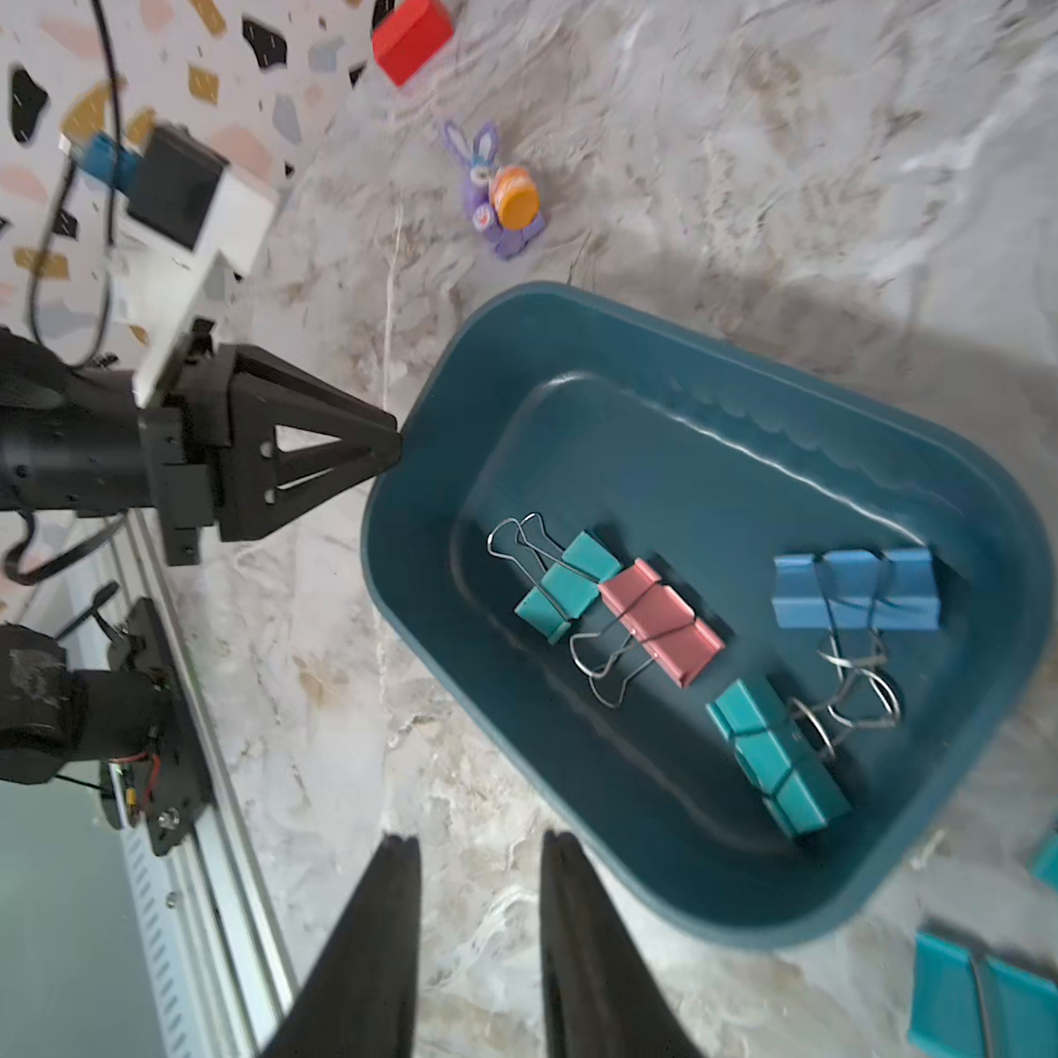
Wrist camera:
Exceeds 3.6 centimetres in width: the teal clip located at column 795, row 784? Return a boolean. Answer: false
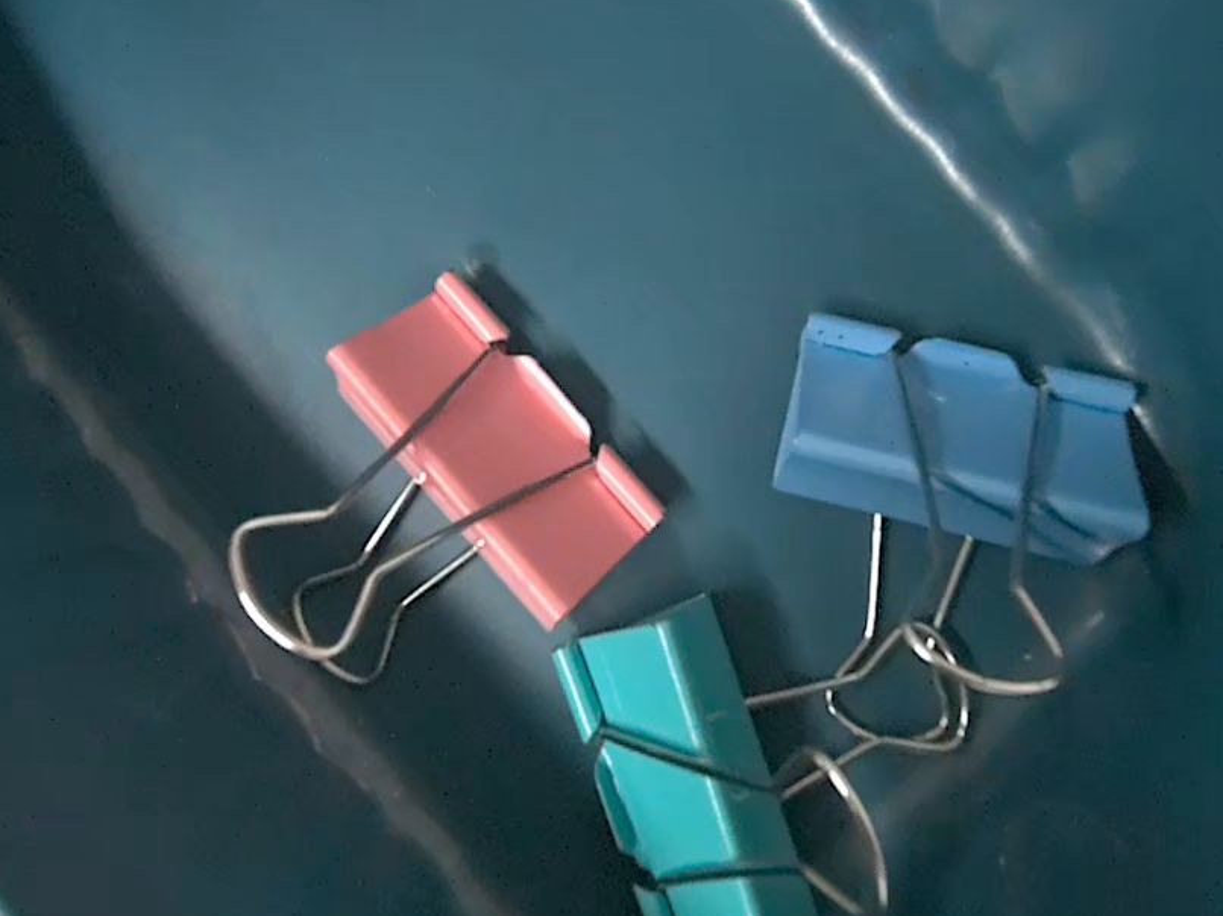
Exceeds 4.5 centimetres in width: the pink clip located at column 501, row 437? Return a boolean. Answer: false
